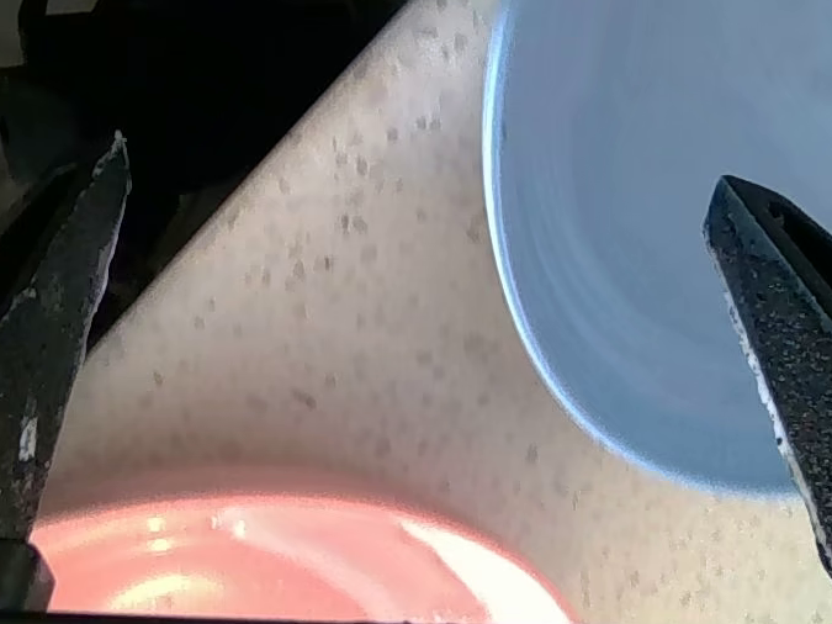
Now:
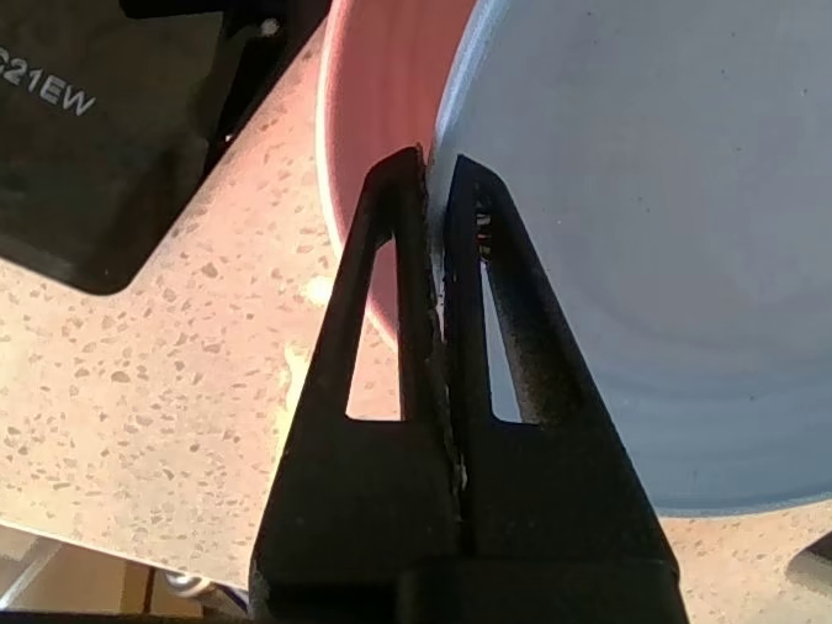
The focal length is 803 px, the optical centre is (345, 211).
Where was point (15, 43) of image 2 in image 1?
out of view
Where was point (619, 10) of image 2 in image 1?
out of view
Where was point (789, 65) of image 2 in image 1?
out of view
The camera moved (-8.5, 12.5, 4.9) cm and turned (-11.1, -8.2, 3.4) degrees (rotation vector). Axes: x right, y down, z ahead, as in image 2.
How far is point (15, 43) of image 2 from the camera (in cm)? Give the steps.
In image 1: out of view, so can't triangulate
Estimated depth ≈ 15.7 cm
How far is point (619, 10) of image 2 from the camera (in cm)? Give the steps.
In image 1: out of view, so can't triangulate
Estimated depth ≈ 14.6 cm
